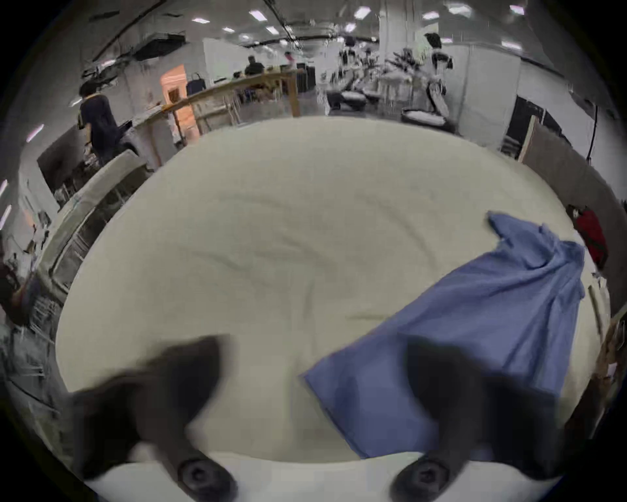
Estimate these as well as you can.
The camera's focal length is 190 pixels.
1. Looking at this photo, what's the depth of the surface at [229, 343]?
0.160 m.
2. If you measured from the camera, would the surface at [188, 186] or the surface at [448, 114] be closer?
The surface at [188, 186].
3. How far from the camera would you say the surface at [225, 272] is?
0.216 m.
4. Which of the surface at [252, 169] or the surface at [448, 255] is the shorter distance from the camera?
The surface at [448, 255].
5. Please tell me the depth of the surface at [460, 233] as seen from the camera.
0.233 m.
